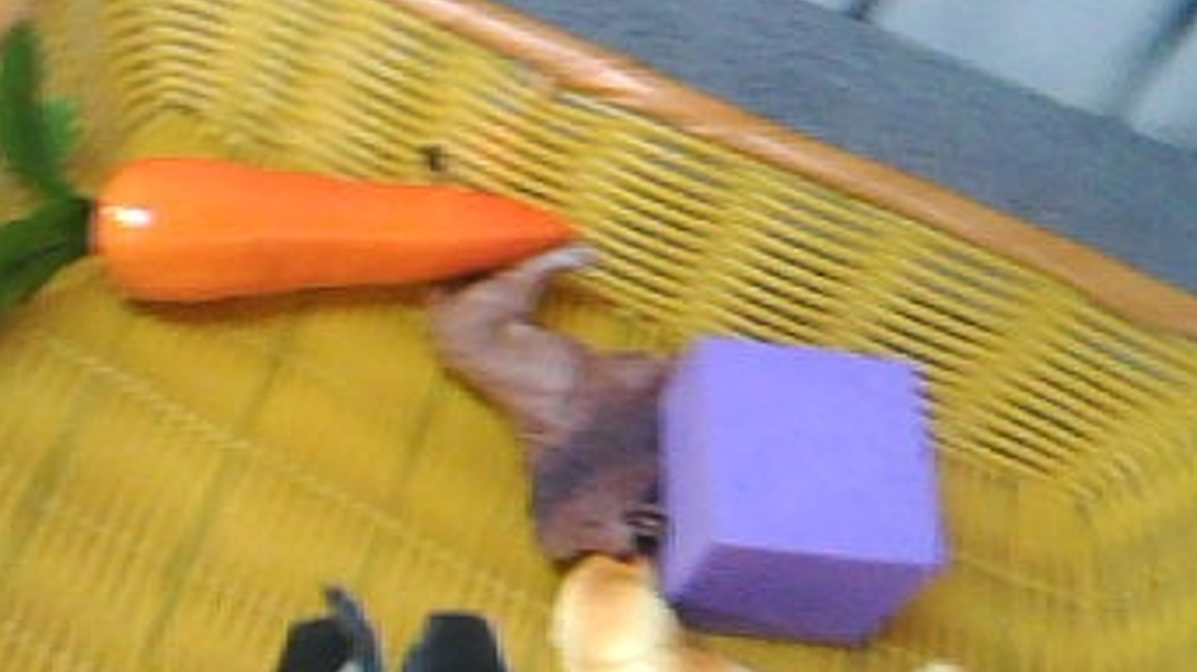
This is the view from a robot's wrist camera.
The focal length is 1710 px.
- In a horizontally flipped copy of this image, which side of the purple block at pixel x=799, y=449 would the carrot at pixel x=176, y=225 be on, right or left?
- Right
- An instruction says 'move ___ from the purple block at pixel x=799, y=449 to reach the carrot at pixel x=176, y=225' in the camera's view. Which word would make it wrong, left or right?
- Right
